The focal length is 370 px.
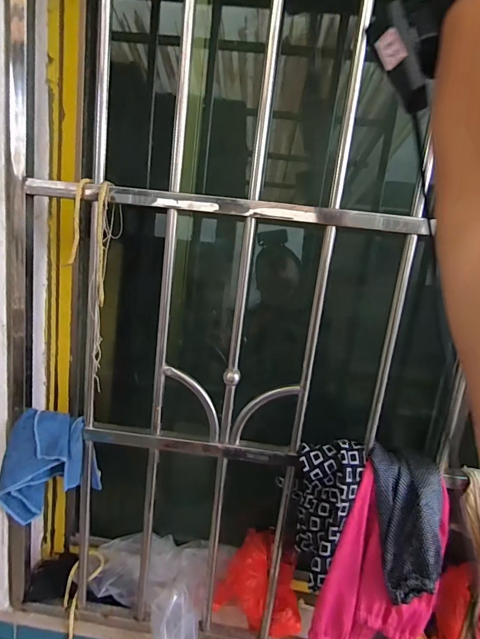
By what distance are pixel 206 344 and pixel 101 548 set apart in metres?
0.460

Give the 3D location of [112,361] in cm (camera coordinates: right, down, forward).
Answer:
(-26.9, 8.9, 77.7)

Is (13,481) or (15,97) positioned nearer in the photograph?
(15,97)

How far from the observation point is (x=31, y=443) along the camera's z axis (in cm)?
59.2

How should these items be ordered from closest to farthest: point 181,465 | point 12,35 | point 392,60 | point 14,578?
point 392,60 < point 12,35 < point 14,578 < point 181,465

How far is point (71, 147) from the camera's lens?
60.9 centimetres

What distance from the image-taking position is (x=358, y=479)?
1.866ft

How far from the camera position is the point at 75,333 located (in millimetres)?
688

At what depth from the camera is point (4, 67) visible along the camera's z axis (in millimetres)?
490

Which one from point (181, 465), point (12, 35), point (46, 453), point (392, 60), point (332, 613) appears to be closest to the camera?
point (392, 60)

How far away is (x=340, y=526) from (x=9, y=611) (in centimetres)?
62.1

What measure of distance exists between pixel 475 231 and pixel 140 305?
2.120 ft

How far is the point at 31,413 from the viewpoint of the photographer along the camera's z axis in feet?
1.967

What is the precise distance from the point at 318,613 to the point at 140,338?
55.2 cm

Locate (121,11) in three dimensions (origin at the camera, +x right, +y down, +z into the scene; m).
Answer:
(-0.202, -0.522, 0.616)

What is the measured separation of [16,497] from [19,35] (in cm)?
69.7

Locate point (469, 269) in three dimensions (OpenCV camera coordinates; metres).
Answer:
(0.126, -0.028, 0.206)

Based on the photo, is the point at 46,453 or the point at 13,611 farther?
the point at 13,611

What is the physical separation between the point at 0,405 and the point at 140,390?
254mm

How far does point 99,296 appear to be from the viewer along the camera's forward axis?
553 millimetres

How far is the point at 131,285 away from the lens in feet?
2.432

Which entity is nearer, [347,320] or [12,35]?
[12,35]

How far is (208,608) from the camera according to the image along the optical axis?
0.679 m
